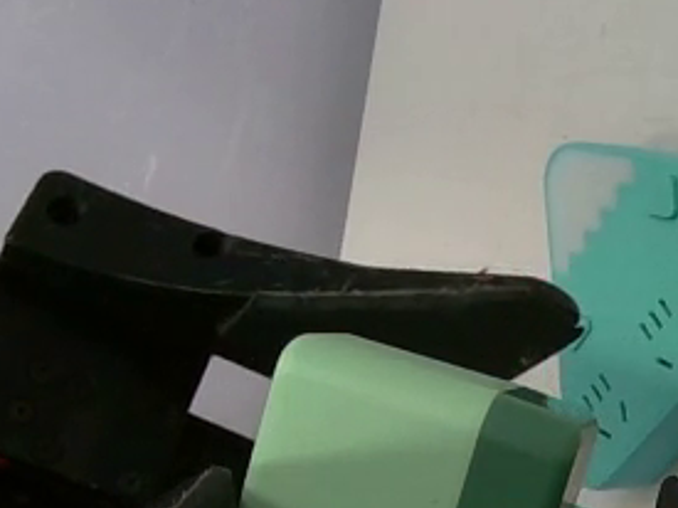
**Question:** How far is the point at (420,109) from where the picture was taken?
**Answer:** 65.9 cm

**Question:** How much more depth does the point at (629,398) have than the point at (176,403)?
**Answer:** 11.8 cm

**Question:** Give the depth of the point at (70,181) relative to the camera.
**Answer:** 22.4 cm

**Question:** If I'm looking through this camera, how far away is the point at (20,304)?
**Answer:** 21.8 cm

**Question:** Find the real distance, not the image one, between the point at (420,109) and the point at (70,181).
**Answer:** 45.7 cm

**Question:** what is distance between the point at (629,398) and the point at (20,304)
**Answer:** 21.3 cm

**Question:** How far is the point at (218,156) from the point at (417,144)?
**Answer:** 19.3 cm

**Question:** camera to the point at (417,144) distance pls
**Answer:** 65.1 cm

